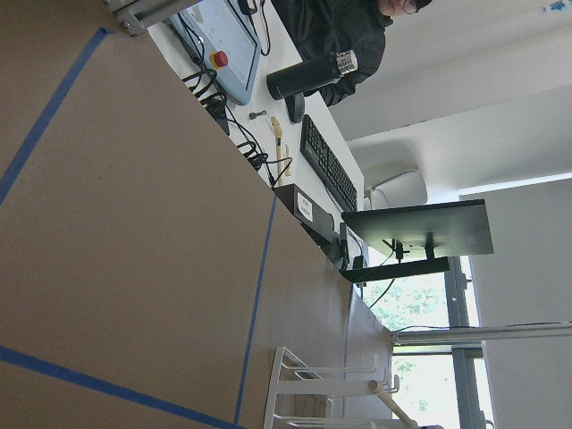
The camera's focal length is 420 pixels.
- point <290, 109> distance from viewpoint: 1158 millimeters
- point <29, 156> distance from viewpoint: 367 millimeters
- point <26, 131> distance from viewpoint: 369 millimeters
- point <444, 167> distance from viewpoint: 2476 millimeters
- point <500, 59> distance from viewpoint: 2144 millimeters
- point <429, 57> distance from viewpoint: 2291 millimeters
